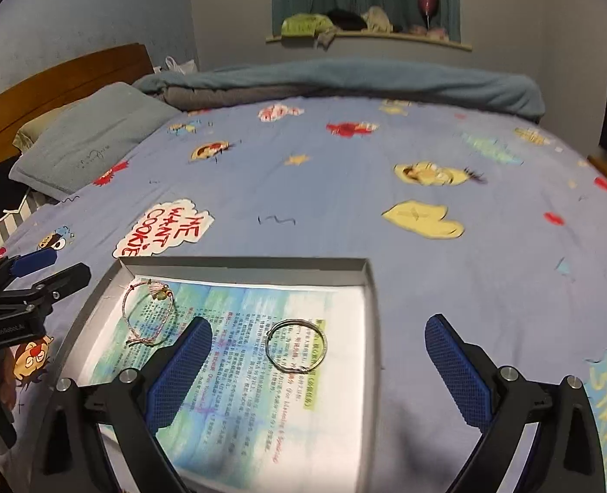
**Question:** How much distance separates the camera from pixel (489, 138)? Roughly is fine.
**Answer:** 51 cm

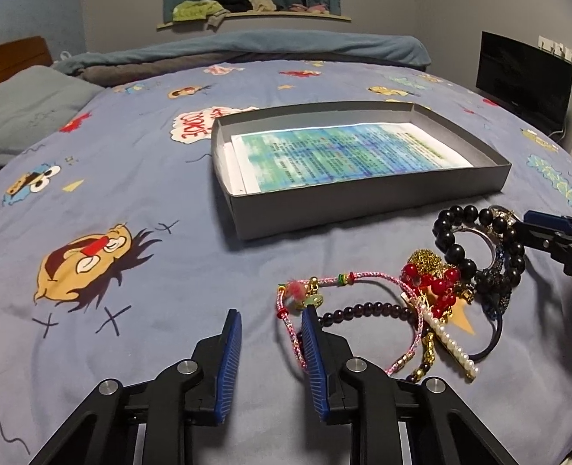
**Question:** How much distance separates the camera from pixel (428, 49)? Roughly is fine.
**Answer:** 170 cm

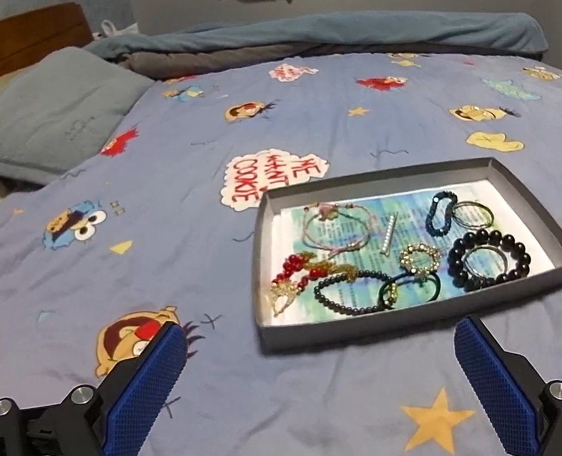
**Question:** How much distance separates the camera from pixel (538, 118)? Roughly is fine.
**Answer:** 50 cm

